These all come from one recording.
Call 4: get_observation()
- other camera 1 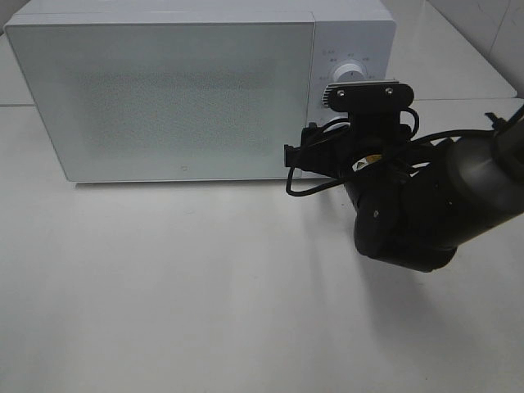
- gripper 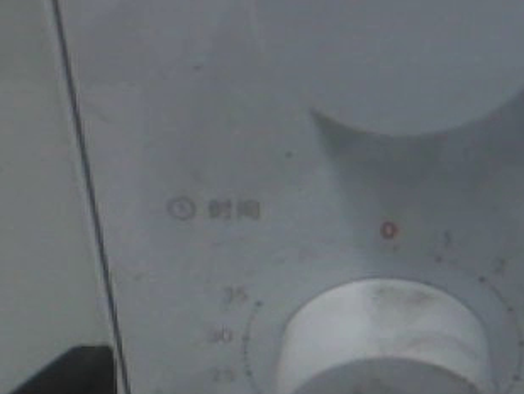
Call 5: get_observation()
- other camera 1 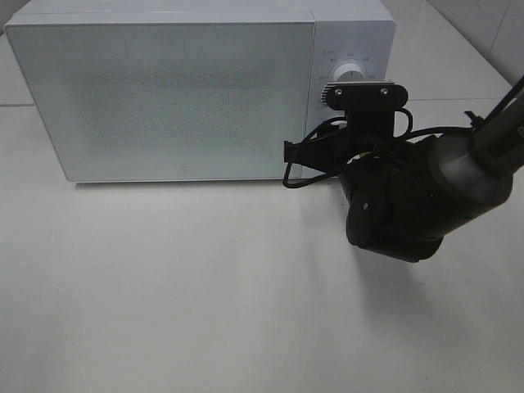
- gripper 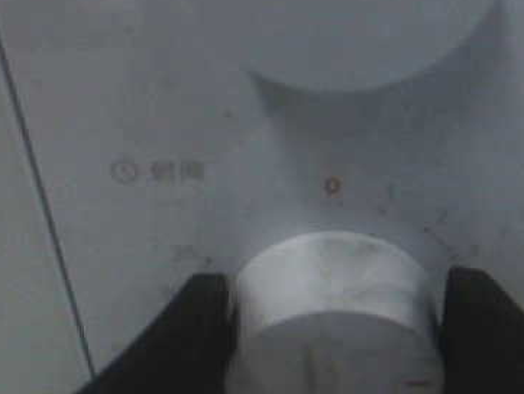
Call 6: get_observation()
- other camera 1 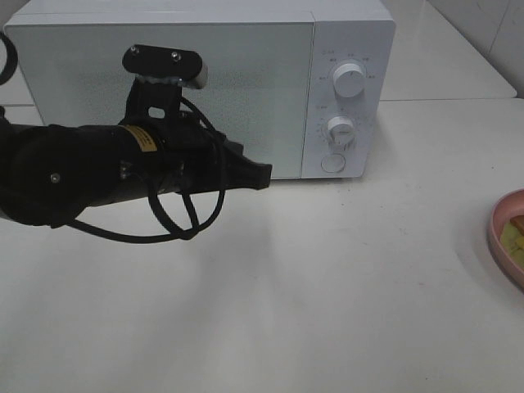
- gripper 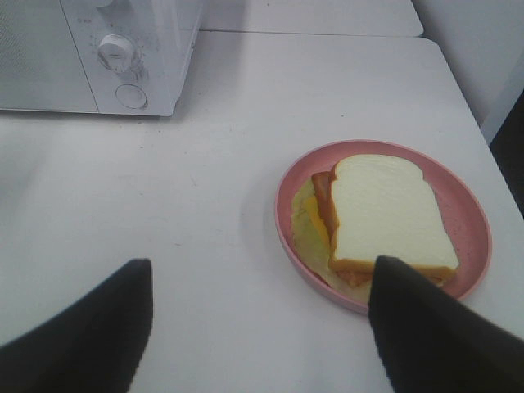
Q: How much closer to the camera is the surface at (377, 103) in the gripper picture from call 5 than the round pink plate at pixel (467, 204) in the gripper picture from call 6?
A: 311mm.
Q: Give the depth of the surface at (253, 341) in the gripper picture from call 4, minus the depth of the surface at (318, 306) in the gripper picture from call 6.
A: -219mm.
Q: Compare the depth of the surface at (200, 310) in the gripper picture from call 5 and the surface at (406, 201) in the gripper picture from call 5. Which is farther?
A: The surface at (406, 201) in the gripper picture from call 5.
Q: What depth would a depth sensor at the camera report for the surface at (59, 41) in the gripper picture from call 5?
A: 109mm.
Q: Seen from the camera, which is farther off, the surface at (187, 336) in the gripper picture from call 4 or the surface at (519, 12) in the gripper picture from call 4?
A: The surface at (187, 336) in the gripper picture from call 4.
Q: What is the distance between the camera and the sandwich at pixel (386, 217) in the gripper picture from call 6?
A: 381mm.
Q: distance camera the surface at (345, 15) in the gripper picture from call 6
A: 763mm.
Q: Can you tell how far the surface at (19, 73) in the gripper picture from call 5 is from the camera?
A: 113mm.
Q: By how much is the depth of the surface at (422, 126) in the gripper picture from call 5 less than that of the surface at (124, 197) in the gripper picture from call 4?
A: 22mm.
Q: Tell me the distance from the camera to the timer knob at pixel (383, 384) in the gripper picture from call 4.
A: 136mm.
